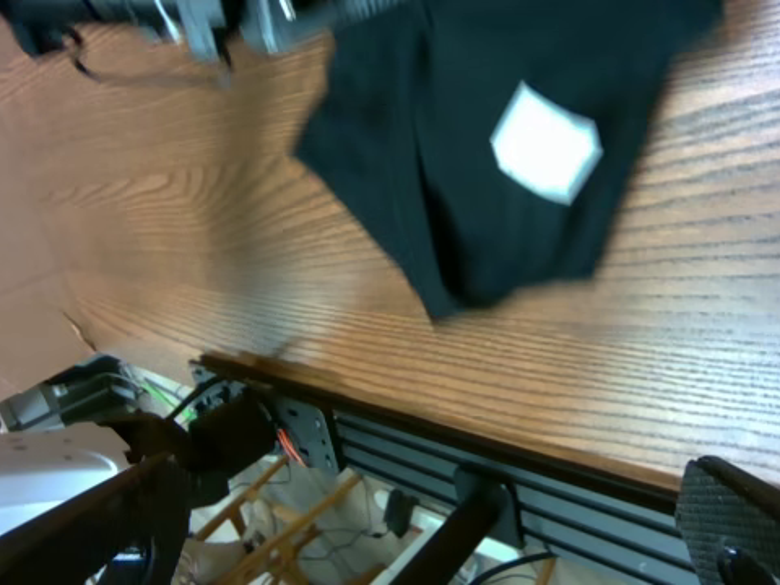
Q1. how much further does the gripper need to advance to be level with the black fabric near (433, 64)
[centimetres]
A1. 23.3cm

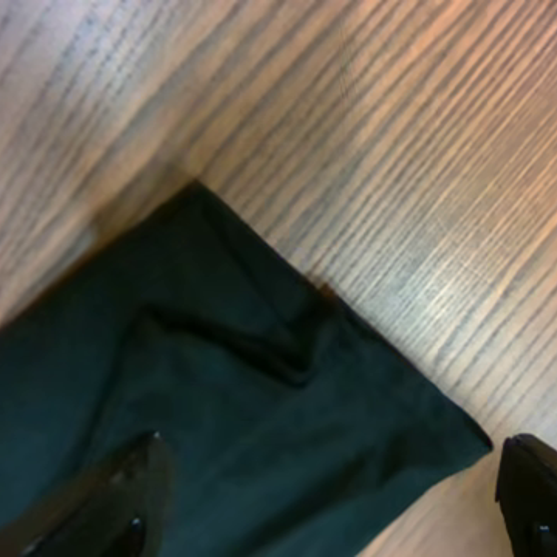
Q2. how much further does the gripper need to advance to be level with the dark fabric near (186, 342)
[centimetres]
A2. 9.2cm

